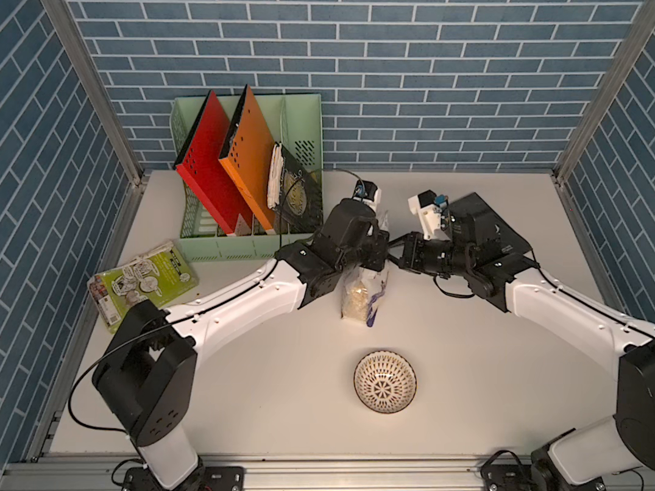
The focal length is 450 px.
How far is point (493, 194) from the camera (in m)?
1.204
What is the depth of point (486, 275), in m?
0.658
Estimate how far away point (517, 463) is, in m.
0.726
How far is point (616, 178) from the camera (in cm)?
105.4
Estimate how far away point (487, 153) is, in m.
1.223
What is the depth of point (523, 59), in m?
1.009
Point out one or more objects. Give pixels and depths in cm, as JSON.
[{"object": "mint green file crate", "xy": [293, 121], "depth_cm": 105.6}, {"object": "red perforated divider", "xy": [197, 159], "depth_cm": 86.5}]
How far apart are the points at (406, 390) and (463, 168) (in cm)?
67.2
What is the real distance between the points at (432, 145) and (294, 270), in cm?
73.3
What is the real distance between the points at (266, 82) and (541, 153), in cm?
76.3
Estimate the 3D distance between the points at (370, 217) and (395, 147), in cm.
59.8
